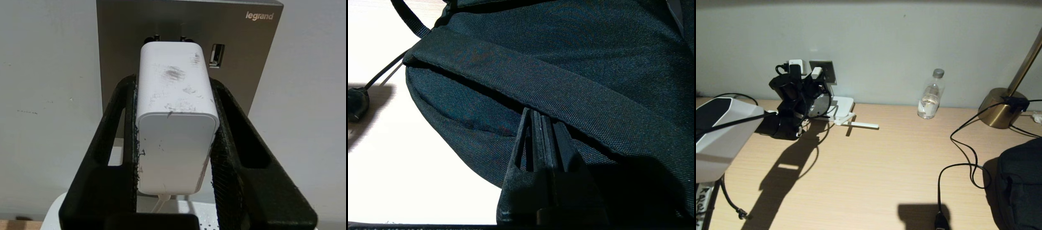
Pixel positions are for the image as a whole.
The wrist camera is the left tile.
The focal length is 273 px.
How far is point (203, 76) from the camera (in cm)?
10.6
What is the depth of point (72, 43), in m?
0.142
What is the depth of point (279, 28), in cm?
13.3
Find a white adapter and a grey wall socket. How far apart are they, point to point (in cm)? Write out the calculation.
White adapter: at (176, 110), depth ≈ 9.4 cm
Grey wall socket: at (189, 21), depth ≈ 12.6 cm
Difference across the image ≈ 4.0 cm
Depth difference = 12.6 − 9.4 = 3.2 cm
Straight-line distance = √(difference across the image² + depth difference²) = √(4.0² + 3.2²) = 5.1 cm
